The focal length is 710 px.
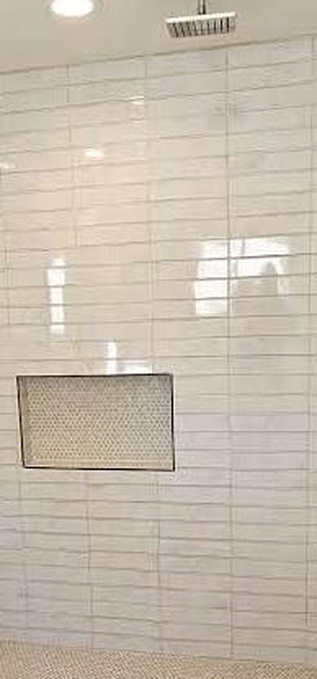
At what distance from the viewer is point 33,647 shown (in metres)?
2.90

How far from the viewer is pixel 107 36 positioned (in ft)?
8.13

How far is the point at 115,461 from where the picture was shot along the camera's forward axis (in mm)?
2862

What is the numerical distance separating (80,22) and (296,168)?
2.87 feet

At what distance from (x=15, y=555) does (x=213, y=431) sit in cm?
100

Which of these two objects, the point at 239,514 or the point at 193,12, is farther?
the point at 239,514

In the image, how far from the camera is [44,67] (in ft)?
8.98

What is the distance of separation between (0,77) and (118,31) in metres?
0.57

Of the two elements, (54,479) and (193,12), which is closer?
(193,12)

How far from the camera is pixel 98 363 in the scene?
9.17 feet

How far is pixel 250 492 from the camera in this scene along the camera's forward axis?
271 cm

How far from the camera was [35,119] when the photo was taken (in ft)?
9.07

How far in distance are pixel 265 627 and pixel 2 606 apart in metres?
1.11

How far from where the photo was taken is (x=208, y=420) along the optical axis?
8.92 feet

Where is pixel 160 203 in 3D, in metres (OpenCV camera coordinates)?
(0.00, -0.49, 2.70)

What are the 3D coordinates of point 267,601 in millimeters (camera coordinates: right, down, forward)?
(423, 1034, 2733)

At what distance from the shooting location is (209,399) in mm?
2713

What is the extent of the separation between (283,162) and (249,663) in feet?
6.28

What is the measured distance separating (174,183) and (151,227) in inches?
6.9

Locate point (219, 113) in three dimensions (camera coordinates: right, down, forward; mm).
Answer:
(210, -788, 2647)
